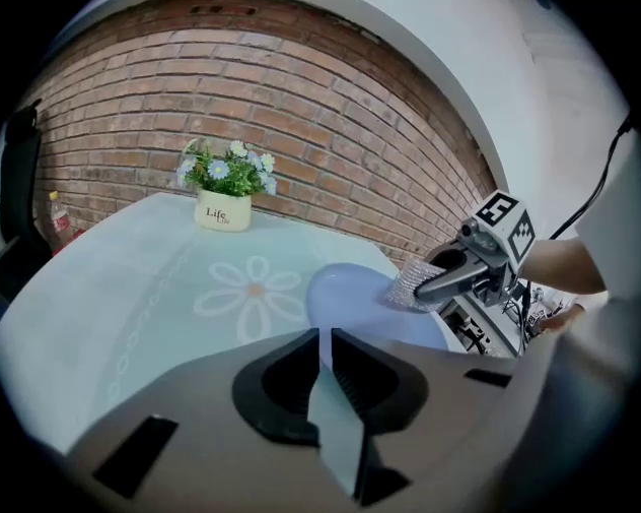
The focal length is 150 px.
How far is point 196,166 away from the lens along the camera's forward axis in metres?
0.213

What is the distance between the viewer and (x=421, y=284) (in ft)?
0.604

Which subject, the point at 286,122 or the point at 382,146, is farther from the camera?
the point at 382,146

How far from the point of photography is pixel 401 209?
0.581 meters

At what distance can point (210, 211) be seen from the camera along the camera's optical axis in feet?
0.840

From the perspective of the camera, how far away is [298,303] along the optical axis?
0.211 meters

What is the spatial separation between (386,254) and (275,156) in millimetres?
616

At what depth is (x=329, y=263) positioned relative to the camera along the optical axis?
338 mm

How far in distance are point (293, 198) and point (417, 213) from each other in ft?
1.788

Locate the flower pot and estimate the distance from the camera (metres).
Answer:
[222,212], 0.265 metres

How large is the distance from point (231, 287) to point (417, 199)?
72.0 centimetres

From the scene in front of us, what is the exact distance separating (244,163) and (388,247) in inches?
25.56

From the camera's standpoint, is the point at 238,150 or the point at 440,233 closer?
the point at 238,150

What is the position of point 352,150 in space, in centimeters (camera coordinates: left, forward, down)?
(-10.0, 41.9, -33.1)

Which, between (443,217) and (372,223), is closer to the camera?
(372,223)

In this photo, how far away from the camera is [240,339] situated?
5.41 inches

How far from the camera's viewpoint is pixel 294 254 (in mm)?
318

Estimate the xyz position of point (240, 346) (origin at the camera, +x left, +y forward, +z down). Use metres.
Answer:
(0.080, 0.131, 0.091)
